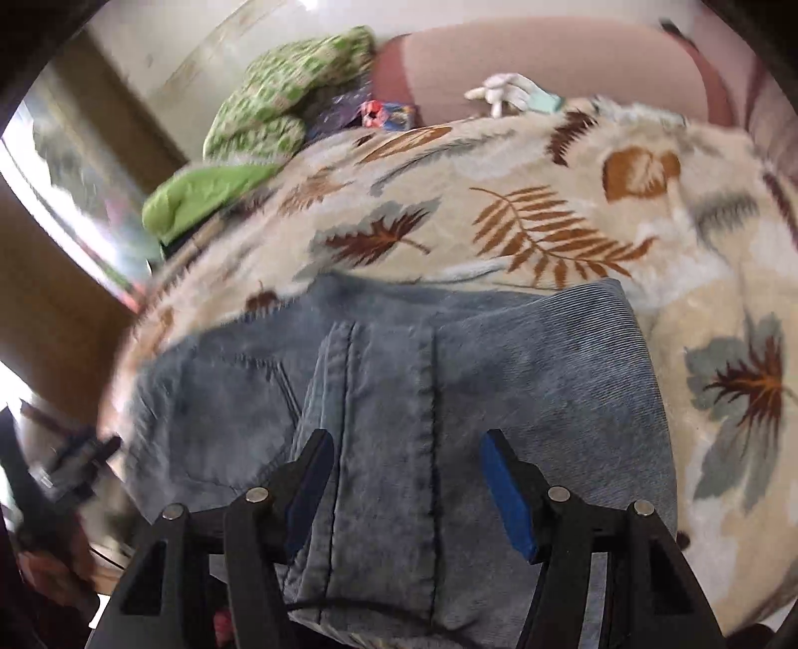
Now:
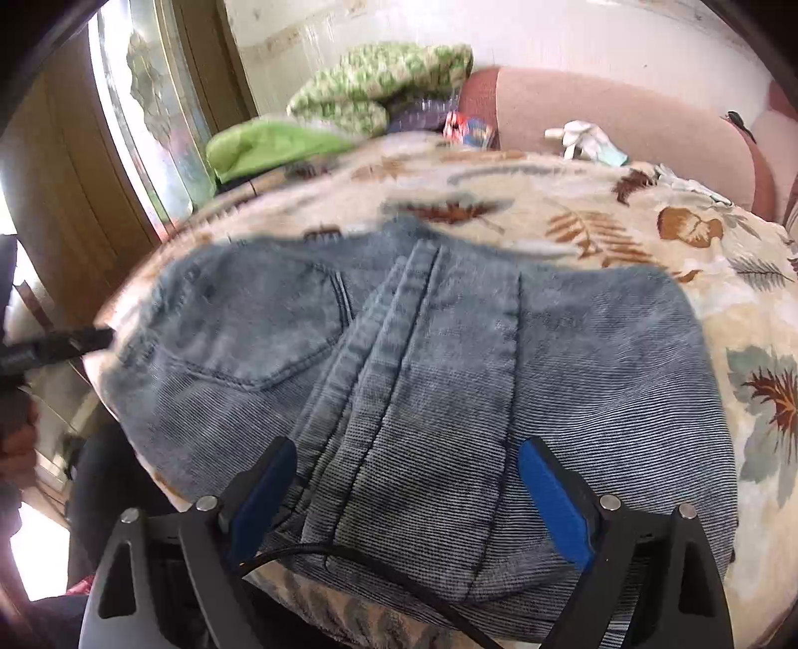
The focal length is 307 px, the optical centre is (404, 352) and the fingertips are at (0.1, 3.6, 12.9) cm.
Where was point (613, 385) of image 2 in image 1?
[537, 438]
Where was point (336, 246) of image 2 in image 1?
[273, 324]
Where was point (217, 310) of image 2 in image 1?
[195, 424]
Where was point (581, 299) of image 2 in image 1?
[501, 351]
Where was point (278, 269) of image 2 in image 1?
[228, 375]
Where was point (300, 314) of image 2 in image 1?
[259, 415]
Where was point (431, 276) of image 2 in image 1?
[348, 367]
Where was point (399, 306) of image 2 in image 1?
[327, 406]
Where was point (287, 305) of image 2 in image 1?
[247, 408]
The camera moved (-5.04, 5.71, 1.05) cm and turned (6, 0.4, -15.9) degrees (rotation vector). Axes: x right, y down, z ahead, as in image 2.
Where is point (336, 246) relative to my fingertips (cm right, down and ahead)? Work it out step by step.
In image 1: (273, 324)
Lens distortion: small
With the camera's turn undone = (273, 324) rotated by (-6, -0.4, 15.9) degrees = (280, 321)
Parallax in y = 321 - 246 = 75 px
Pixels from centre = 321 - 352 = -31 px
Depth = (focal length * move down - pixels from centre * move ahead) / parallax = (307 * 5.71 - (-31) * 1.05) / 75 = (1752.97 - (-32.55)) / 75 = 1785.52 / 75 = 23.8 cm
Right of the camera ~ -5.6 cm
Down from the camera ~ -8.7 cm
Offset = (right, down, depth) - fingertips = (-5.6, -8.7, 23.8) - (0.1, 3.6, 12.9) = (-5.7, -12.3, 10.9) cm
Between the fingers? no
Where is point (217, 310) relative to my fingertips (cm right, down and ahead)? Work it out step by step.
In image 1: (195, 424)
Lens distortion: too large to triangulate
Depth ~ 18.2 cm
Right of the camera ~ -13.0 cm
Down from the camera ~ -2.9 cm
Offset = (right, down, depth) - fingertips = (-13.0, -2.9, 18.2) - (0.1, 3.6, 12.9) = (-13.1, -6.5, 5.3) cm
Between the fingers? no
